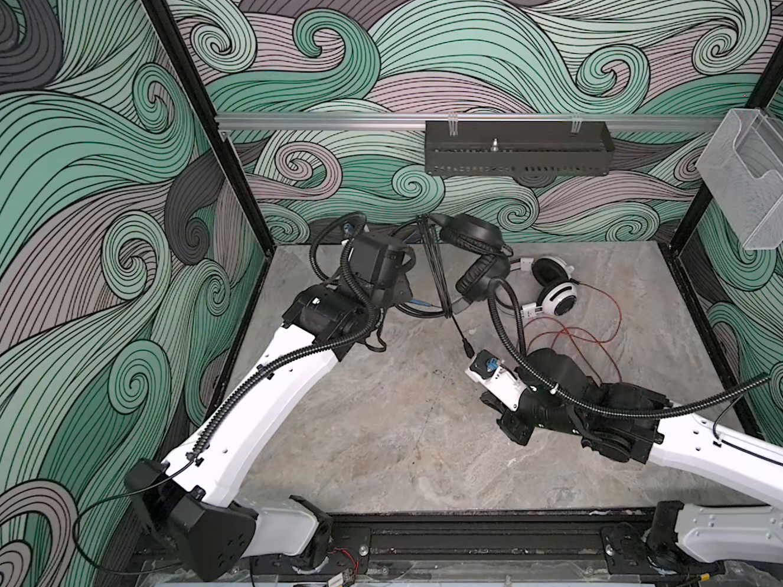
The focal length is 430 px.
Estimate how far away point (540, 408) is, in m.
0.589
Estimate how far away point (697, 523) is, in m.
0.609
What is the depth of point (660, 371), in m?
0.990
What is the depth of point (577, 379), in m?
0.528
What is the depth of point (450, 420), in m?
0.911
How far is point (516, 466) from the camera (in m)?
0.847
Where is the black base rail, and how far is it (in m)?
(630, 535), 0.762 m
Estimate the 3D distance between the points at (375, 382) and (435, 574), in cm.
39.0
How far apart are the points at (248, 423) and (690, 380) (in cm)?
93.1
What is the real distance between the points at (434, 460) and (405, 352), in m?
0.260
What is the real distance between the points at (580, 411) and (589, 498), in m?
0.400
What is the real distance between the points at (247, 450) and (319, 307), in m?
0.161
